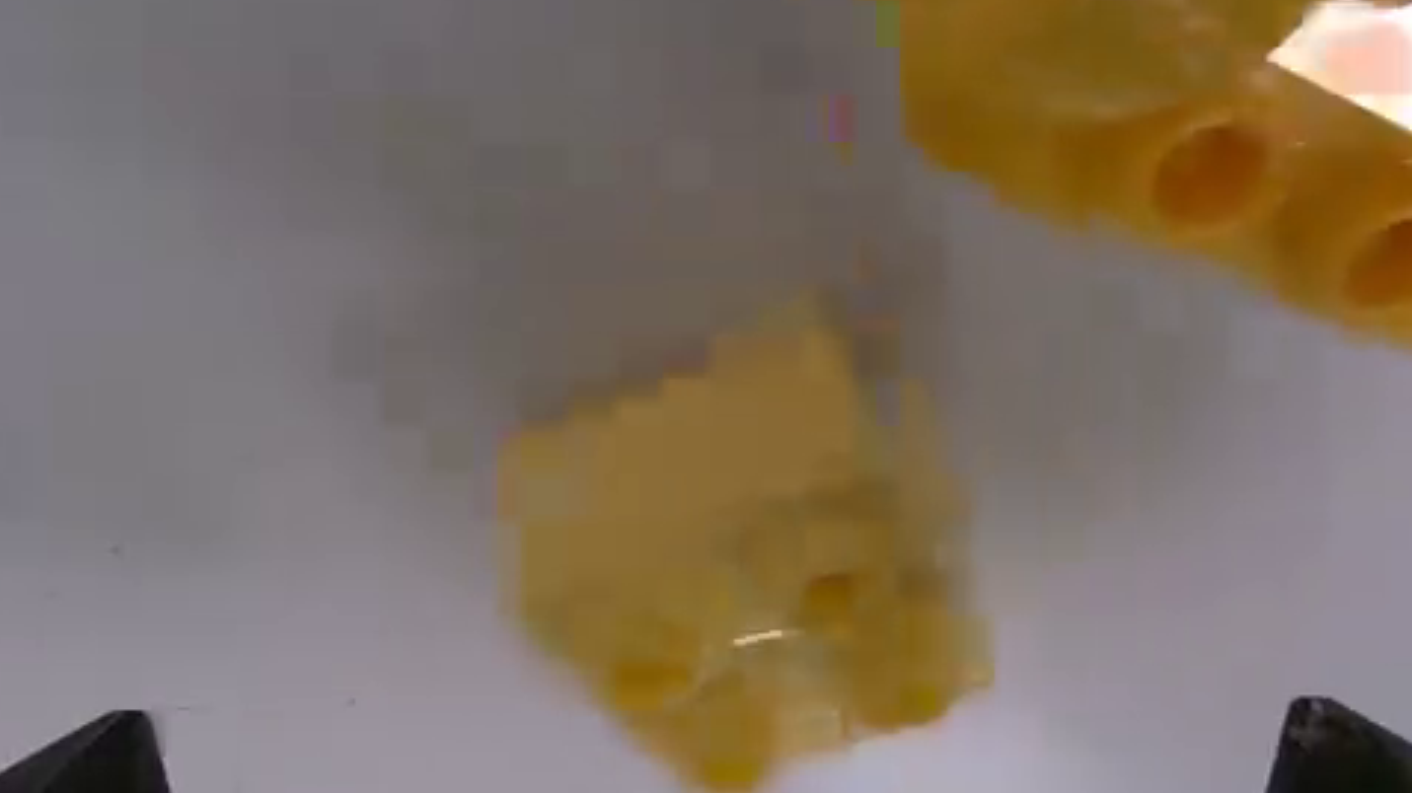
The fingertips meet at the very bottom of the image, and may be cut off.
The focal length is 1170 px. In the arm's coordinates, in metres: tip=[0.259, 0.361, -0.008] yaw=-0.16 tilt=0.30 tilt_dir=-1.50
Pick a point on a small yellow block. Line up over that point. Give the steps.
Small yellow block: at (726, 551)
Spot straight below the gripper: (716, 697)
Gap right in the image ≈ 0.001 m
Gap up in the image ≈ 0.014 m
Image right, in the arm's axes = (cos(yaw), sin(yaw)) = (cos(-0.16), sin(-0.16)) = (0.987, -0.159)
Image up, in the arm's axes = (-sin(yaw), cos(yaw)) = (0.159, 0.987)
Move = gap right · image right + gap up · image up = 0.001 · (0.987, -0.159) + 0.014 · (0.159, 0.987) = (0.003, 0.014) m
Goal = tip + move = (0.259, 0.361) + (0.003, 0.014) = (0.262, 0.375) m
Distance to move = √(0.003² + 0.014²) = 0.014 m
Lined up before moving (within 0.02 m)? 0.014 < 0.02, so yes
